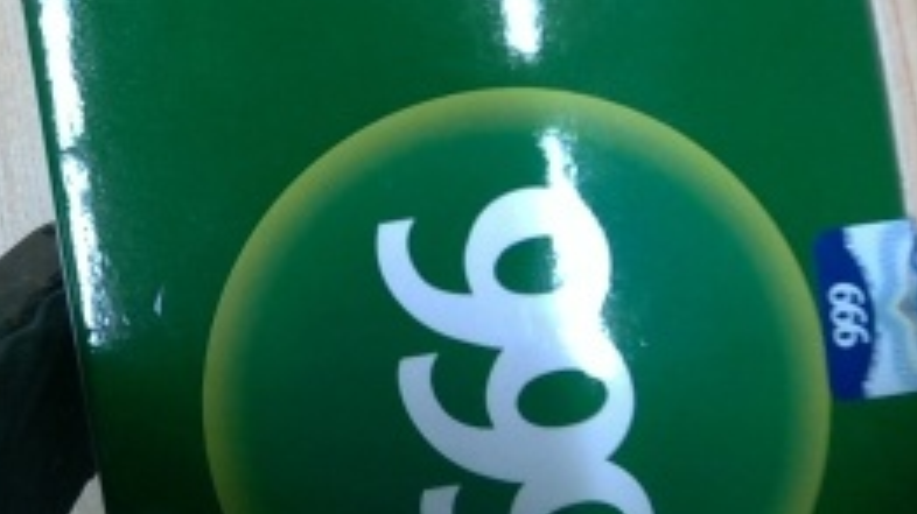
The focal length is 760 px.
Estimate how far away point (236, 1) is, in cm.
6.7
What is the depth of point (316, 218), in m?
0.067
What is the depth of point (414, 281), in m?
0.067
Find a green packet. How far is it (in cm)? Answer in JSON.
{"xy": [491, 246], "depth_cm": 6.7}
